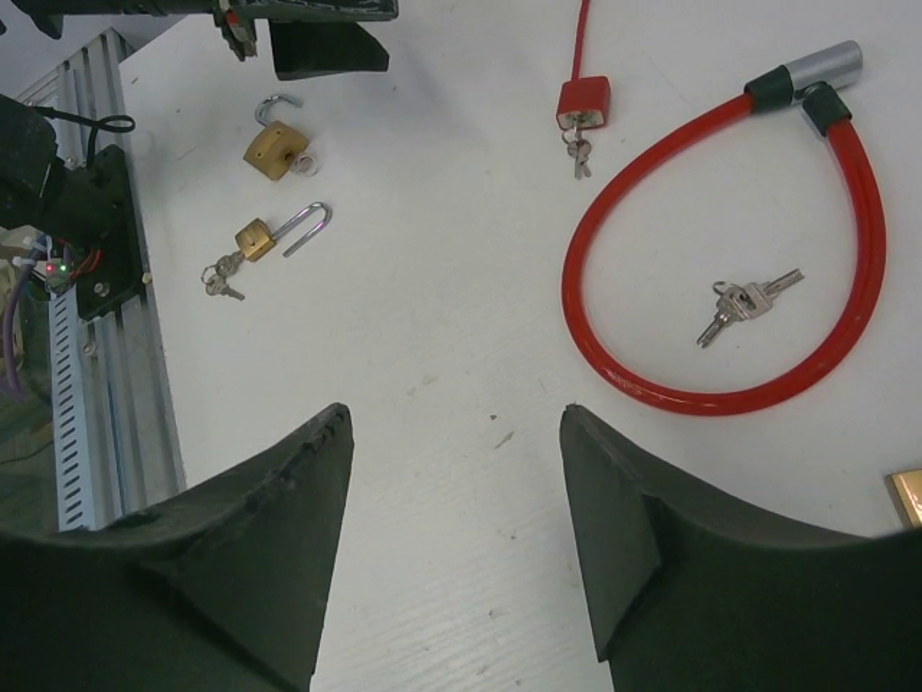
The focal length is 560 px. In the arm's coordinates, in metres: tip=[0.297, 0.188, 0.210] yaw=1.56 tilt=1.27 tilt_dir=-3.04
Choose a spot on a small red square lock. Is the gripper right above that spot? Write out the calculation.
Small red square lock: at (584, 104)
Where the gripper would land: (573, 496)
Error right in the picture: about 0.028 m
Error up in the picture: about 0.258 m
Picture right, in the arm's axes = (cos(yaw), sin(yaw)) = (cos(1.56), sin(1.56)) = (0.011, 1.000)
Picture up, in the arm's axes = (-sin(yaw), cos(yaw)) = (-1.000, 0.011)
Move = error right * picture right + error up * picture up = 0.028 * (0.011, 1.000) + 0.258 * (-1.000, 0.011) = (-0.258, 0.031) m
Target = tip + move = (0.297, 0.188) + (-0.258, 0.031) = (0.039, 0.219) m
Length of the move = sqrt((-0.258)^2 + 0.031^2) = 0.260 m
Lined up (within 0.02 m)? 0.260 >= 0.02, so no
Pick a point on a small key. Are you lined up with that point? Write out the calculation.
Small key: at (216, 287)
Where the gripper would land: (573, 496)
Error right in the picture: about -0.285 m
Error up in the picture: about 0.179 m
Picture right, in the arm's axes = (cos(yaw), sin(yaw)) = (cos(1.56), sin(1.56)) = (0.011, 1.000)
Picture up, in the arm's axes = (-sin(yaw), cos(yaw)) = (-1.000, 0.011)
Move = error right * picture right + error up * picture up = -0.285 * (0.011, 1.000) + 0.179 * (-1.000, 0.011) = (-0.182, -0.283) m
Target = tip + move = (0.297, 0.188) + (-0.182, -0.283) = (0.115, -0.095) m
Length of the move = sqrt((-0.182)^2 + (-0.283)^2) = 0.336 m
Lined up (within 0.02 m)? 0.336 >= 0.02, so no
